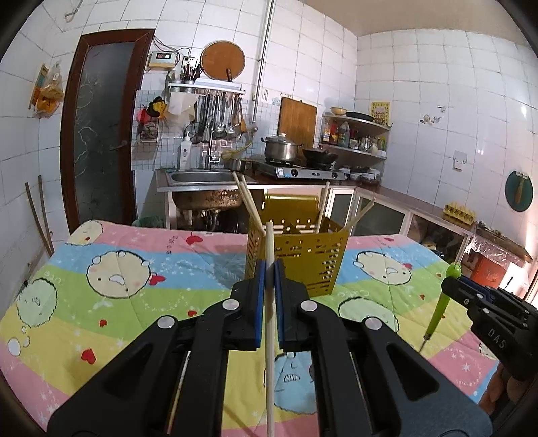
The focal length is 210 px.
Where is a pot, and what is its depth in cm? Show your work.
Pixel: (282, 149)
Edge pixels: (264, 153), (298, 145)
Size in the image = √((298 - 264)² + (153 - 145)²) = 35 px
Real size ≈ 25.2 cm
Depth = focal length × real size / size in the image = 210 × 25.2 / 35 = 151.2 cm
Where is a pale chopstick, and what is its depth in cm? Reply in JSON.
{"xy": [367, 208], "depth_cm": 30.4}
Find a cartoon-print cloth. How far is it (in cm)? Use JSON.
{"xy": [114, 278], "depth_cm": 28.7}
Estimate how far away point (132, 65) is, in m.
0.952
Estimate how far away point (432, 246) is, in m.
1.176
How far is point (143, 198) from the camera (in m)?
1.367
